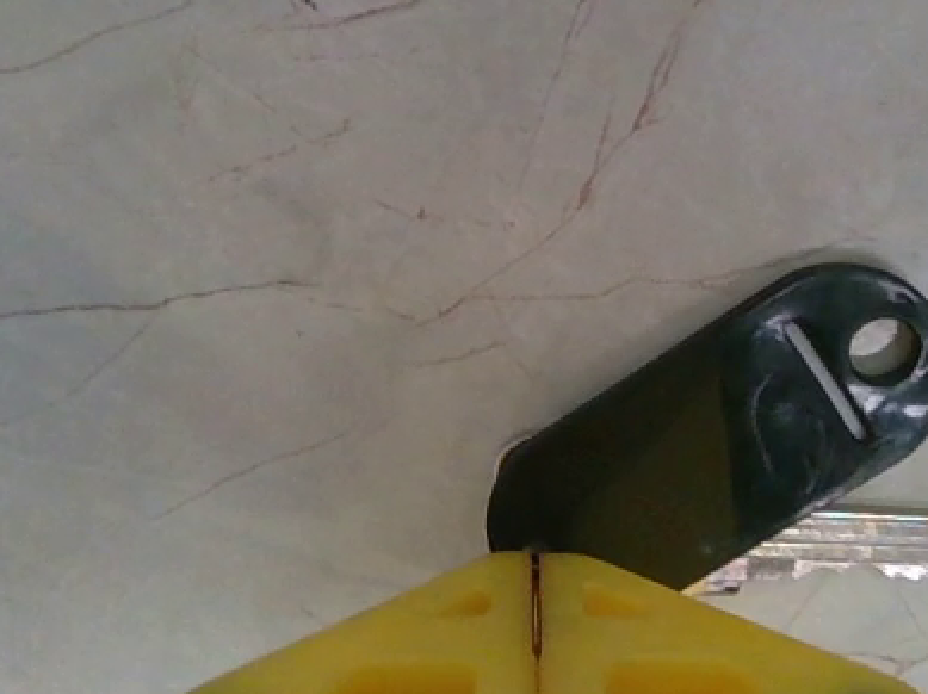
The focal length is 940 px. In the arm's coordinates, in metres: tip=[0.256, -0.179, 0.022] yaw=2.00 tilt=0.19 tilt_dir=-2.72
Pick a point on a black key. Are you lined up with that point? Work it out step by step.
Black key: at (724, 435)
Going straight down, the gripper lands at: (538, 568)
Error right in the image ≈ 0.018 m
Error up in the image ≈ 0.017 m
Image right, in the arm's axes = (cos(yaw), sin(yaw)) = (cos(2.00), sin(2.00)) = (-0.416, 0.909)
Image up, in the arm's axes = (-sin(yaw), cos(yaw)) = (-0.909, -0.416)
Move = error right × image right + error up × image up = 0.018 × (-0.416, 0.909) + 0.017 × (-0.909, -0.416) = (-0.023, 0.009) m
Goal = tip + move = (0.256, -0.179) + (-0.023, 0.009) = (0.233, -0.170) m
Length of the move = √((-0.023)² + 0.009²) = 0.025 m
Lined up (within 0.02 m)? 0.025 ≥ 0.02, so no
